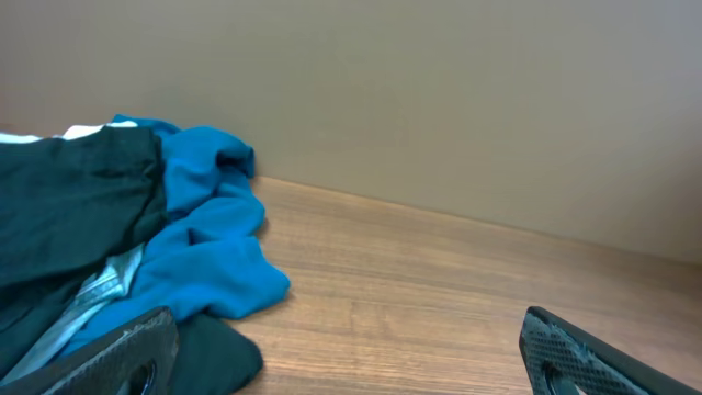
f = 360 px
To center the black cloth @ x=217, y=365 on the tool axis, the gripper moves 100 millimetres to the left and 158 millimetres down.
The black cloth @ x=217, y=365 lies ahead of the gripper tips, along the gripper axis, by 112 millimetres.
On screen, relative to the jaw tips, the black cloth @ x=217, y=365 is lower.
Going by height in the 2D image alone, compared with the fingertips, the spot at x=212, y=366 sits lower.
